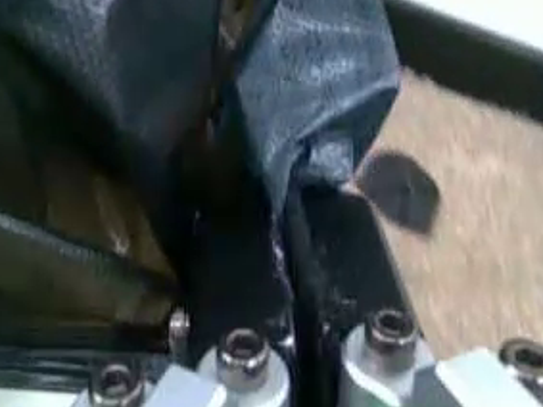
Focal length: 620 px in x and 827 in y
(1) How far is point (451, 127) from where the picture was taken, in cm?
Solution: Looks like 54.1 centimeters.
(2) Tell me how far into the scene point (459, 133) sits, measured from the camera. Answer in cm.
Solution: About 54.0 centimeters from the camera.
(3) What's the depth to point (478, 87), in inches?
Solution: About 22.8 inches.
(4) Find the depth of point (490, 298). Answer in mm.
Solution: About 457 millimeters from the camera.
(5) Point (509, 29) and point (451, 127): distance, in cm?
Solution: Roughly 7.9 centimeters in a straight line.
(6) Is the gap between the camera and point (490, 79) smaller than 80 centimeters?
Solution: yes
